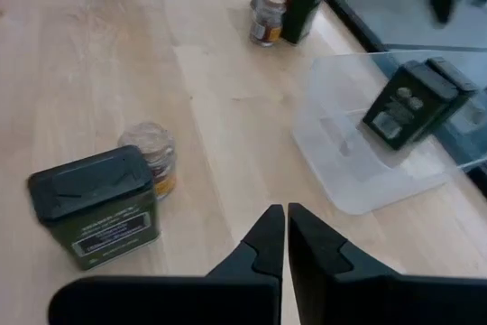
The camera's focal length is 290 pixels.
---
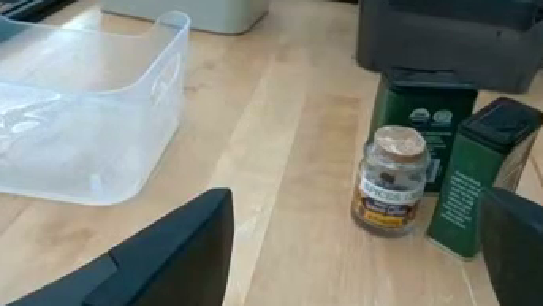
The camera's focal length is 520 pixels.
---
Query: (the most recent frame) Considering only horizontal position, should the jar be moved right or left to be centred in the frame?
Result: Left
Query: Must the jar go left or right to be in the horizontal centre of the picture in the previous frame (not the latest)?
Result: Right
